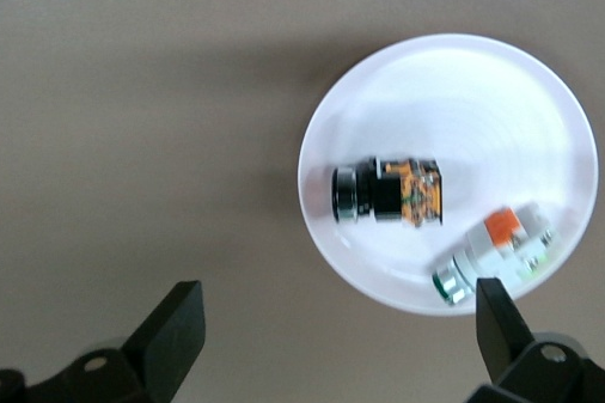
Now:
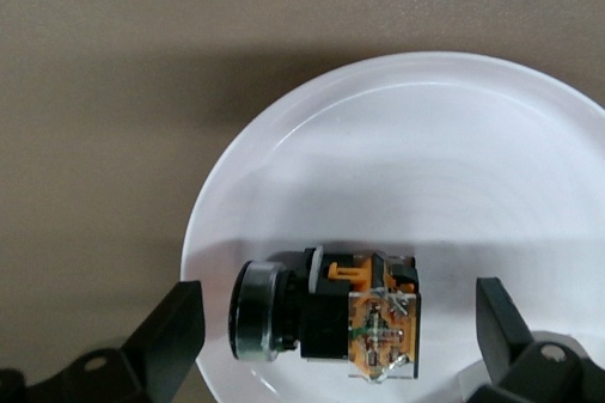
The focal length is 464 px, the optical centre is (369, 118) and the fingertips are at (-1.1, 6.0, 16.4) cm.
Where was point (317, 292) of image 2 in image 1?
[382, 178]
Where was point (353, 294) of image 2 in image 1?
[402, 178]
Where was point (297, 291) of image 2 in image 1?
[370, 178]
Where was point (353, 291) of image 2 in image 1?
[402, 176]
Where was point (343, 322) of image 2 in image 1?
[398, 194]
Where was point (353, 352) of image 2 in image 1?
[404, 211]
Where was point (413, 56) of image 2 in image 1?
[429, 38]
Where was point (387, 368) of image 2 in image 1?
[425, 219]
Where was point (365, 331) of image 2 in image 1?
[410, 198]
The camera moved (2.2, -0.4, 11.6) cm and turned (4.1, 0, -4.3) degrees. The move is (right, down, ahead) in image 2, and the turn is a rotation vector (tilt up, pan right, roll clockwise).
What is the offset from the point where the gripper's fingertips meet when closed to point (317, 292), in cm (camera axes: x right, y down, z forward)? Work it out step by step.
In image 1: (382, 178)
Lens distortion: small
Without the rotation = (382, 178) rotated by (-4.1, 0, 4.3) degrees = (376, 213)
Shift in y = 213 - 292 = -79 px
Pixels from centre = 213 - 118 = 95 px
Depth = (focal length × move down - pixels from centre × move ahead) / shift = (464 × (-0.4) - 95 × 11.6) / (-79) = (-185.6 - 1102) / (-79) = -1287.6 / (-79) = 16.3 cm
Right of the camera = (x - centre x) × depth / focal length = (317 - 369) × 16.3 / 464 = -1.8 cm
Down from the camera = (y - centre y) × depth / focal length = (292 - 118) × 16.3 / 464 = 6.1 cm
Offset = (right, down, depth) - fingertips = (-1.8, 6.1, 16.3) - (-1.1, 6.0, 16.4) = (-0.7, 0.1, -0.1) cm
Would closing now pinch that exact spot? yes
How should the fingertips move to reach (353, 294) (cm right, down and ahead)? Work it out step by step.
In image 1: (402, 178)
Lens distortion: small
Without the rotation = (402, 178) rotated by (-4.1, 0, 4.3) degrees = (396, 214)
Shift in y = 214 - 294 = -80 px
Pixels from centre = 214 - 118 = 96 px
Depth = (focal length × move down - pixels from centre × move ahead) / shift = (464 × (-0.4) - 96 × 11.6) / (-80) = (-185.6 - 1113.6) / (-80) = -1299.2 / (-80) = 16.2 cm
Right of the camera = (x - centre x) × depth / focal length = (353 - 369) × 16.2 / 464 = -0.6 cm
Down from the camera = (y - centre y) × depth / focal length = (294 - 118) × 16.2 / 464 = 6.1 cm
Offset = (right, down, depth) - fingertips = (-0.6, 6.1, 16.2) - (-1.1, 6.0, 16.4) = (0.5, 0.1, -0.2) cm
Would closing now pinch that exact spot? yes
